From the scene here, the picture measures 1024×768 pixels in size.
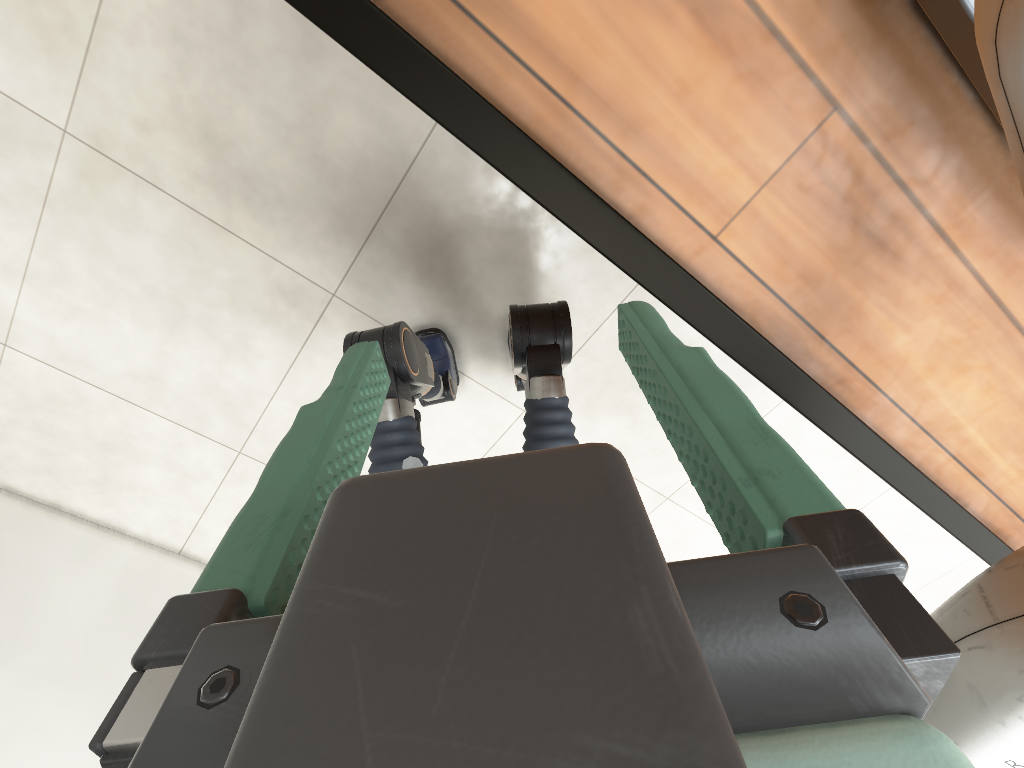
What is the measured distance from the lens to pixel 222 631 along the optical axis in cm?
6.3

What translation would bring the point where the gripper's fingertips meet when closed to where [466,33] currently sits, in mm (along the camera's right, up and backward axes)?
(-24, 203, -133)

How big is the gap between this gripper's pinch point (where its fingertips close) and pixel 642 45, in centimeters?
26.0

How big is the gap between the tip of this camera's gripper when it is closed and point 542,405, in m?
0.63

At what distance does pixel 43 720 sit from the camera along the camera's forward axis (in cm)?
117.2

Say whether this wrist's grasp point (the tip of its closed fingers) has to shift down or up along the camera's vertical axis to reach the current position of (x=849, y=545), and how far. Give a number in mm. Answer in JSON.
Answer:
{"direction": "down", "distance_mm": 37}

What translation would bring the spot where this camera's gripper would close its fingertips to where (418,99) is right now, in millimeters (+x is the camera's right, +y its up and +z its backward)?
(-55, 164, -136)

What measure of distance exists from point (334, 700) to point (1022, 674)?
331 mm

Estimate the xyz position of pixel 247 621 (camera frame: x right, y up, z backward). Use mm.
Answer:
(-35, -31, -64)

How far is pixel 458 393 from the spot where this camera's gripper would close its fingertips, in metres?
1.21

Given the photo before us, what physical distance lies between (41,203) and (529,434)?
1.20m

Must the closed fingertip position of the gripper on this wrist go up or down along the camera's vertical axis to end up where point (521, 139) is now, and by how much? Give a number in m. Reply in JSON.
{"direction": "up", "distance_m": 0.146}

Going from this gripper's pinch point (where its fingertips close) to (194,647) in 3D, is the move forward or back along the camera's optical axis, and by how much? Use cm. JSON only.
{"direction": "back", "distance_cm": 10.7}

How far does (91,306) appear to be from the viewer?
3.907 ft

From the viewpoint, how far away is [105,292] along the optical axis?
1.18 metres

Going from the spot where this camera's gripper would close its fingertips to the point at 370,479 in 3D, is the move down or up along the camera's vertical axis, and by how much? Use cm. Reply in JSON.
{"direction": "down", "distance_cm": 2.4}

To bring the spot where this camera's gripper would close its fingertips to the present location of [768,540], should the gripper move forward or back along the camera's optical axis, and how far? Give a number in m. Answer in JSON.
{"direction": "back", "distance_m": 0.091}

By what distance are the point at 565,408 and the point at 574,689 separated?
0.78 meters

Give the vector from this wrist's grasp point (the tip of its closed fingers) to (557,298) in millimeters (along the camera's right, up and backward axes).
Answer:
(120, 204, -1069)

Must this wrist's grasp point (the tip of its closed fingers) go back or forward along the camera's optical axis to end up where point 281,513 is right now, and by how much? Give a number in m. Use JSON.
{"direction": "back", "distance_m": 0.073}
